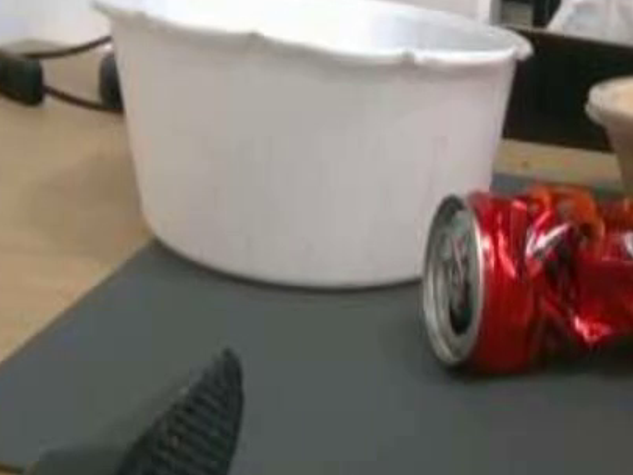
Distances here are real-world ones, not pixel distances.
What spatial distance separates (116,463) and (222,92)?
0.830 feet

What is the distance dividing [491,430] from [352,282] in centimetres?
11.4

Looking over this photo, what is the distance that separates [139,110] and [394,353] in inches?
5.87

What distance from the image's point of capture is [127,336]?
320mm

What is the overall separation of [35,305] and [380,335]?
0.14 m

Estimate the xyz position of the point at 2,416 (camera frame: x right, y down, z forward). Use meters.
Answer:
(-0.098, 0.043, 0.269)

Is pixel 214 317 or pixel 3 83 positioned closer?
pixel 214 317

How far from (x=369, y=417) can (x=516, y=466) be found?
0.177 ft

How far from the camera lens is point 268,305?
345 mm

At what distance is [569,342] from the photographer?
0.29 m

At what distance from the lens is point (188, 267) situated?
382mm

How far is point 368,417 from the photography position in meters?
0.27

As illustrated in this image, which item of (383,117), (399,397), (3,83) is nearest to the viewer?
(399,397)

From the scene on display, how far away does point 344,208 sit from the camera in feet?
1.13

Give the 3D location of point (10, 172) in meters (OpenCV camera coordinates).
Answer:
(-0.175, -0.028, 0.499)

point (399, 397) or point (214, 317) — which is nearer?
point (399, 397)

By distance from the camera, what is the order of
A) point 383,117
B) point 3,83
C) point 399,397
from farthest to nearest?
point 3,83 → point 383,117 → point 399,397

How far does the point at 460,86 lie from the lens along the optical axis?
341mm

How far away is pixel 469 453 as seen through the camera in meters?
0.25

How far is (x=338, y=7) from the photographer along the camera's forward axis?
1.713 ft

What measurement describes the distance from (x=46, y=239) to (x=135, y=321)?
0.10 meters

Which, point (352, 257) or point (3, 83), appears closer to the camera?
point (352, 257)

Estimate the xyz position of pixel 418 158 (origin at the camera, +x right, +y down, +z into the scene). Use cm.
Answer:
(4.7, -2.7, 34.6)
